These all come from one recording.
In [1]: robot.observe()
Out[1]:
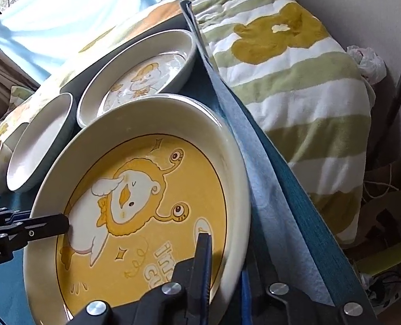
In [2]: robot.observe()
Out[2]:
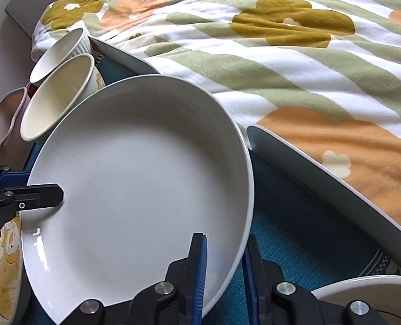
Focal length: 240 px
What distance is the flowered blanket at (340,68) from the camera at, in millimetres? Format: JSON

{"result_mm": 366}

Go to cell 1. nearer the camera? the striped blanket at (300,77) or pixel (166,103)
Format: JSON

{"result": "pixel (166,103)"}

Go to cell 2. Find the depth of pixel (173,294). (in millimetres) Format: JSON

{"result_mm": 71}

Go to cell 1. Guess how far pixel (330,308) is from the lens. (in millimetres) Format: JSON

{"result_mm": 64}

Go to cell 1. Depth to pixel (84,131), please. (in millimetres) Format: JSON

{"result_mm": 196}

